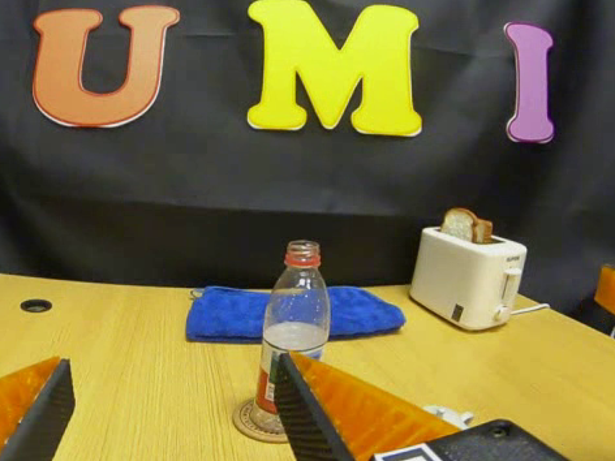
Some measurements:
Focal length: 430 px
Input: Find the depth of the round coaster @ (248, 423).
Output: I'd say 0.368m.
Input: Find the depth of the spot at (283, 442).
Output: I'd say 0.346m.
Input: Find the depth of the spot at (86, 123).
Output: I'd say 0.640m.
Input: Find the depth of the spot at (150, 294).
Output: I'd say 0.687m.
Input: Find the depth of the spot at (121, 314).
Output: I'd say 0.585m.
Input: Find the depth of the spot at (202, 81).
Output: I'd say 0.678m.
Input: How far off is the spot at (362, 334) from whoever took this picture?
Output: Roughly 0.617m.
